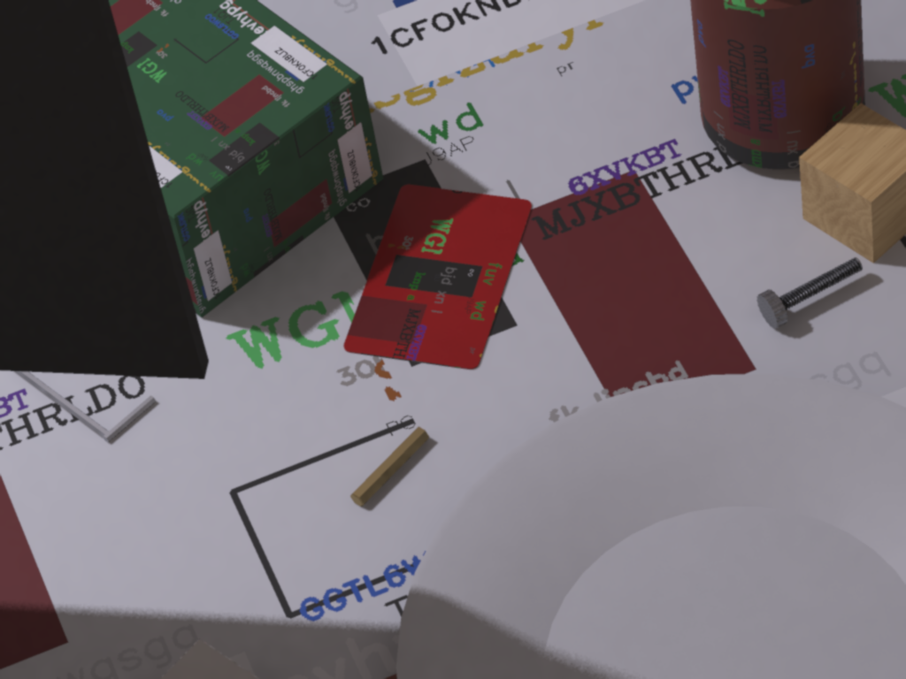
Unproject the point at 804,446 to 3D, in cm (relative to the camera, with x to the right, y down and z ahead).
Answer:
(12.8, 3.9, 124.3)

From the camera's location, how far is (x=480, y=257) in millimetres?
1332

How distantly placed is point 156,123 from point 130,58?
38 millimetres

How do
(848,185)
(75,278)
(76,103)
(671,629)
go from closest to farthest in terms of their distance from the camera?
(76,103)
(75,278)
(671,629)
(848,185)

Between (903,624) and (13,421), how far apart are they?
13.80 inches

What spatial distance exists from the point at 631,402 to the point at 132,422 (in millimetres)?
193

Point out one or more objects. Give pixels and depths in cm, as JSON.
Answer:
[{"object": "card", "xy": [438, 277], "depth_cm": 132.8}, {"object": "bolt", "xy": [780, 304], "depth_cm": 128.4}]

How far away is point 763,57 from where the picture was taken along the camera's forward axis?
128.7cm

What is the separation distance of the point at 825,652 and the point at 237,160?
11.57 inches

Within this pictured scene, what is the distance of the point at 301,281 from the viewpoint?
52.61 inches

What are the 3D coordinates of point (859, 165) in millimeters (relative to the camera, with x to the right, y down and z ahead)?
(153, -66, 1292)

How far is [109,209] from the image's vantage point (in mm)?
1100

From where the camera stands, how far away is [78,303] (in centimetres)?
114.2

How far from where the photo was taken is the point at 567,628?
121.5 cm

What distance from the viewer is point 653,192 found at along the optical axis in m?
1.344

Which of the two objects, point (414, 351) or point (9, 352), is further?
point (414, 351)

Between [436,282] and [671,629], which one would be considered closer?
[671,629]

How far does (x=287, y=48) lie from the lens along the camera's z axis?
4.370ft
